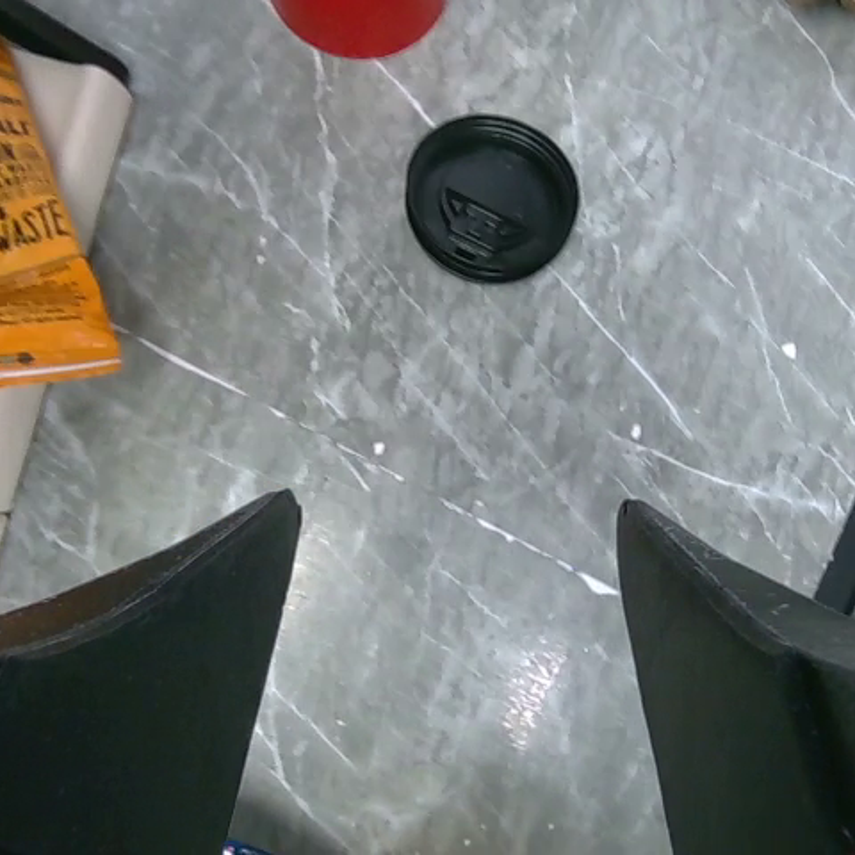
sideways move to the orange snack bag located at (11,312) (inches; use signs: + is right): -7.9
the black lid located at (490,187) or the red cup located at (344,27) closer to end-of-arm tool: black lid
